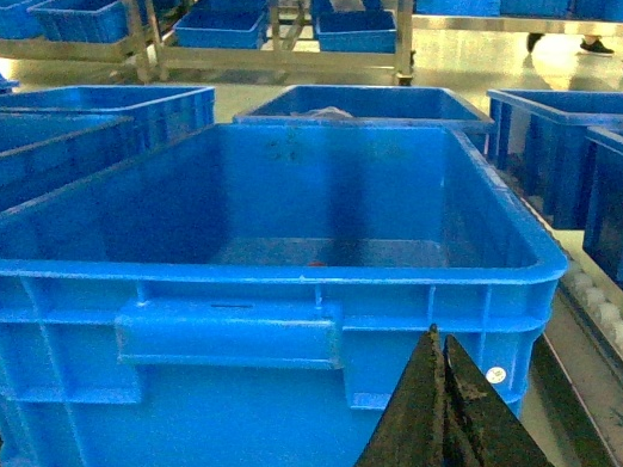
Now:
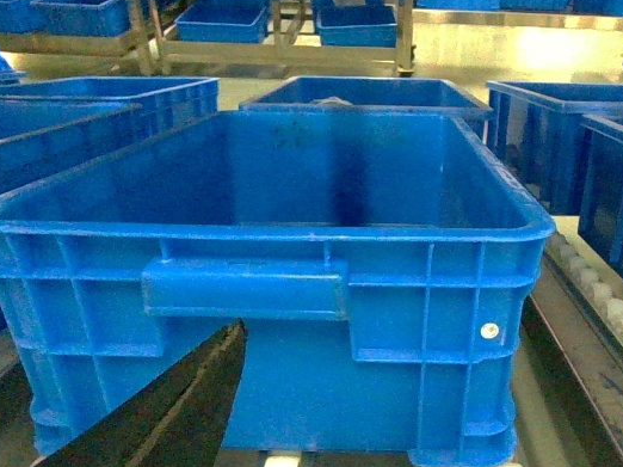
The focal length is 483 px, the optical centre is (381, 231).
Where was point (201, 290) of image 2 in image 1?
[180, 337]
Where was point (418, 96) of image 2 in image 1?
[417, 105]
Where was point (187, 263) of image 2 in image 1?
[166, 306]
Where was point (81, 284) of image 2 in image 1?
[51, 328]
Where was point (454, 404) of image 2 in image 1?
hidden
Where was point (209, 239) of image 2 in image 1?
[189, 280]
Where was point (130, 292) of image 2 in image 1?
[105, 335]
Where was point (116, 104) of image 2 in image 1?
[105, 117]
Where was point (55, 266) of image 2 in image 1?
[22, 309]
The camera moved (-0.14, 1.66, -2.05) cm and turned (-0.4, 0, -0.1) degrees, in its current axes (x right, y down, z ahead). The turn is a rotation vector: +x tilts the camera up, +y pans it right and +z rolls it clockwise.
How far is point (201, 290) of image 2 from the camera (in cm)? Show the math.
Match in image 1: (180, 337)
Lens distortion: small
Without the rotation = (180, 337) rotated by (0.4, 0, 0.1) degrees = (180, 333)
Parallax in y = 333 − 290 = 43 px
Pixels from centre = 333 − 231 = 102 px
Depth = (focal length × move down − pixels from centre × move ahead) ÷ parallax = (483 × 1.66 − 102 × (-2.05)) ÷ 43 = (801.78 − (-209.1)) ÷ 43 = 1010.88 ÷ 43 = 23.5 cm
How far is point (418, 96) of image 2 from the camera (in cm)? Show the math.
Match in image 1: (417, 105)
Lens distortion: small
Without the rotation = (417, 105) rotated by (0.4, 0, 0.1) degrees = (417, 101)
Parallax in y = 101 − 96 = 5 px, too small to triangulate
Estimated depth ≈ 108.7 cm
